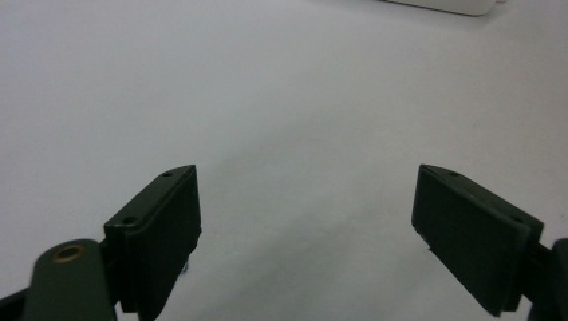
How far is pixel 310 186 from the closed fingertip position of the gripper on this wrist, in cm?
3.6

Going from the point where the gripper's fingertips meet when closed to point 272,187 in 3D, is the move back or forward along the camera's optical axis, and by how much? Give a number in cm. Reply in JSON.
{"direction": "forward", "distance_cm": 3.7}

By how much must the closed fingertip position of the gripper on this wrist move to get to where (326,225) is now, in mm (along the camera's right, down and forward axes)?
(10, 23, 24)

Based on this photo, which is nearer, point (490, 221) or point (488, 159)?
point (490, 221)

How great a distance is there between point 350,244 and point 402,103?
0.092 meters

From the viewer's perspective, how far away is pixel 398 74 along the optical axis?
186 mm

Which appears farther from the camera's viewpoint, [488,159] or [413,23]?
[413,23]

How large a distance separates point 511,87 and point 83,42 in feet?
1.001

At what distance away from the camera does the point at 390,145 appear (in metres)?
0.159

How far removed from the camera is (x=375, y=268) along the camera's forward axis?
12.6 centimetres

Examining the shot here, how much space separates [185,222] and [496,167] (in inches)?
5.94

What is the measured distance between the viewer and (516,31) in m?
0.199

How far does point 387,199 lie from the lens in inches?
5.59

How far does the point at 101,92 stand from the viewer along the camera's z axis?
0.645 feet

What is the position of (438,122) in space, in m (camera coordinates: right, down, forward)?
(0.087, -0.022, 0.164)

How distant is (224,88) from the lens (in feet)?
0.624

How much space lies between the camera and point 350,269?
0.415 ft

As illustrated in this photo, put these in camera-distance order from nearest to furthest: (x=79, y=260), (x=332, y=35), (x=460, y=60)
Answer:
(x=79, y=260) → (x=460, y=60) → (x=332, y=35)

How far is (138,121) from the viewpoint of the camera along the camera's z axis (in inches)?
7.11

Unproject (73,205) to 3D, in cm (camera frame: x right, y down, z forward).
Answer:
(-11.1, 2.4, 15.2)

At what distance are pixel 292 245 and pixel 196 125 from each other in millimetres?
93

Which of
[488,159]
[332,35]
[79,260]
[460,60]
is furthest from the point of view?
[332,35]

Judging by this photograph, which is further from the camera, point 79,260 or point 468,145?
point 468,145

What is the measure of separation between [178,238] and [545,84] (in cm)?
21.8

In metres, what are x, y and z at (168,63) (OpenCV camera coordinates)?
(-0.083, -0.070, 0.208)

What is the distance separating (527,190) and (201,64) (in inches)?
8.05

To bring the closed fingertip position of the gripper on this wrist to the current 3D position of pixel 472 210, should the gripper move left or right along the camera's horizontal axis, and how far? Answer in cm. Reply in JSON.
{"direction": "right", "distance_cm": 3.9}
